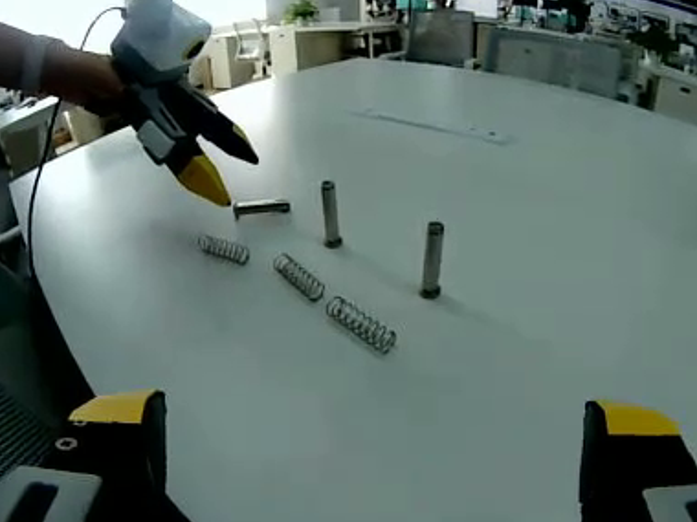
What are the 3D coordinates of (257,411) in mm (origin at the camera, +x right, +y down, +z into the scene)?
(-53, 89, 215)

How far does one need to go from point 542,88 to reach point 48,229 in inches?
44.08

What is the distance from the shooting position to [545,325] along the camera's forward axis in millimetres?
254

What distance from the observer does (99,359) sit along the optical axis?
0.790ft

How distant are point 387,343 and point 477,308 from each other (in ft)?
0.253

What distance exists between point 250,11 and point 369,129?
15.792ft

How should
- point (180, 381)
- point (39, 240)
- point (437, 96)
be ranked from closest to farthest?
point (180, 381) → point (39, 240) → point (437, 96)

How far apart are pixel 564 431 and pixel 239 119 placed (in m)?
0.711

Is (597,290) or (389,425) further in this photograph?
(597,290)

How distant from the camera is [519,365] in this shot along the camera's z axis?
22.9cm

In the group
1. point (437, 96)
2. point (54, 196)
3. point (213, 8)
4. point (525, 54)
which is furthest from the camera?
point (213, 8)

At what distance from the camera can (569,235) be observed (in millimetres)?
340

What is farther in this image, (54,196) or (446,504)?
(54,196)

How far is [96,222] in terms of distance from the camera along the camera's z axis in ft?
1.320

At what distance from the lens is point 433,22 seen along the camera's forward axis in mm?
2269

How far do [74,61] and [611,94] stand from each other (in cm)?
120.7

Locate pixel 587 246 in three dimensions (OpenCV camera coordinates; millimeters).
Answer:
(227, -9, 323)

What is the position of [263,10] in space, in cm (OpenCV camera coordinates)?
(-117.0, -326.2, 427.9)

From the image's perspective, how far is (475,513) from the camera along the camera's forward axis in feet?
0.515

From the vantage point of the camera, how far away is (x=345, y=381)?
23.1 cm

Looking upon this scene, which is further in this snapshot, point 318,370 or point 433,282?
point 433,282

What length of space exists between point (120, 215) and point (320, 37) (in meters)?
4.040

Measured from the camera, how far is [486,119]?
638 mm
